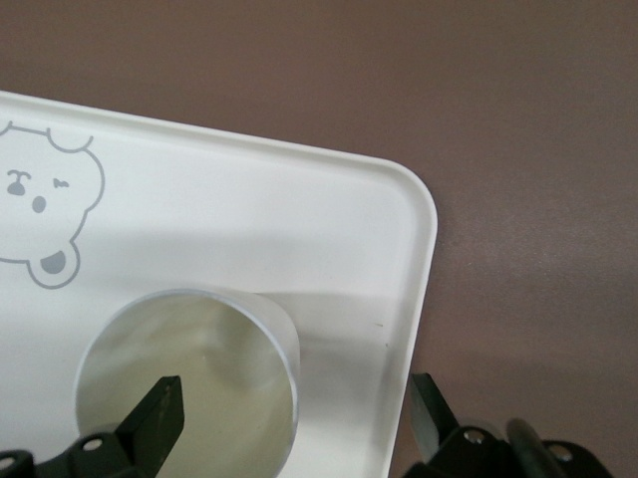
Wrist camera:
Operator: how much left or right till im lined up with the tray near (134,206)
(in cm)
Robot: left by 9.4 cm
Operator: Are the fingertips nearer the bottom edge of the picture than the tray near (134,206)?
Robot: yes
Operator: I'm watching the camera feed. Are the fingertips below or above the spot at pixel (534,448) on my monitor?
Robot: above
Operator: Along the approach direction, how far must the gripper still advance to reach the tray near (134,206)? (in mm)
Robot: 63 mm
